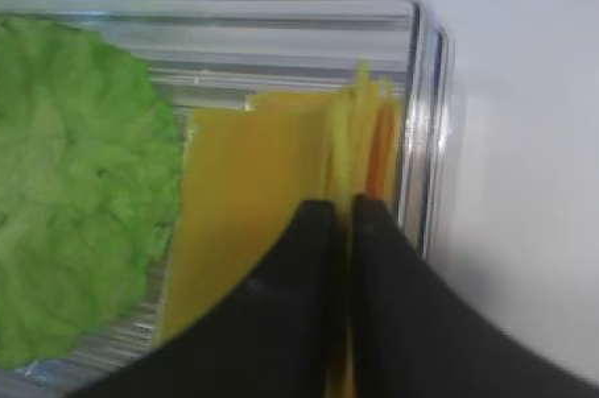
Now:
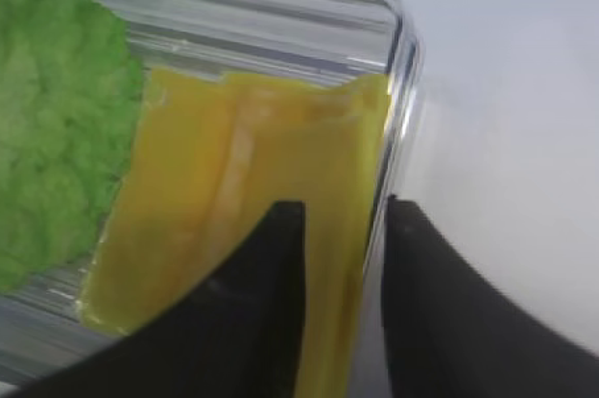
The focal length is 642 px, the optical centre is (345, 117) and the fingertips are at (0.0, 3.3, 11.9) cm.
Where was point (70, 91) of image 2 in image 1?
[99, 140]
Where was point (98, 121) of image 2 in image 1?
[132, 168]
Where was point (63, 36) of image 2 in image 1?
[85, 84]
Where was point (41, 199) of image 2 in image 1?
[82, 255]
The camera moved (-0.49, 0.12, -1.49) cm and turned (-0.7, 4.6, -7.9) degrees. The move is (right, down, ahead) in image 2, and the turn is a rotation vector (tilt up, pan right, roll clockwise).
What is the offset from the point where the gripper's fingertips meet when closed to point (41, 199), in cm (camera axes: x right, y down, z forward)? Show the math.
In image 1: (82, 255)
Lens distortion: small
Without the rotation = (82, 255) rotated by (0.7, -4.6, 7.9) degrees = (4, 210)
Parallax in x = 4 - 41 = -37 px
Pixels from centre = 4 - 345 = -341 px
Depth = (focal length * move right - pixels from centre * move ahead) / parallax = (642 * (-0.49) - (-341) * (-1.49)) / (-37) = (-314.58 - 508.09) / (-37) = -822.67 / (-37) = 22.2 cm
Right of the camera = (x - centre x) * depth / focal length = (41 - 345) * 22.2 / 642 = -10.5 cm
Down from the camera = (y - centre y) * depth / focal length = (199 - 117) * 22.2 / 642 = 2.8 cm
Offset = (right, down, depth) - fingertips = (-10.5, 2.8, 22.2) - (0.0, 3.3, 11.9) = (-10.5, -0.5, 10.3) cm
Between the fingers? no
